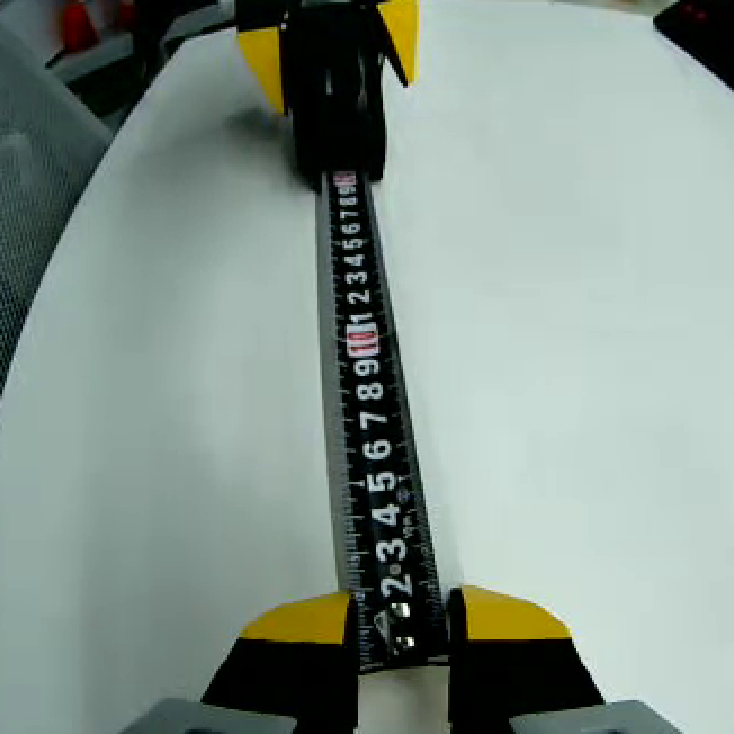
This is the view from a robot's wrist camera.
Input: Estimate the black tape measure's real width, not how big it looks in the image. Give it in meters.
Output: 0.026
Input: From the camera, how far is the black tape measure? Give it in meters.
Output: 0.123
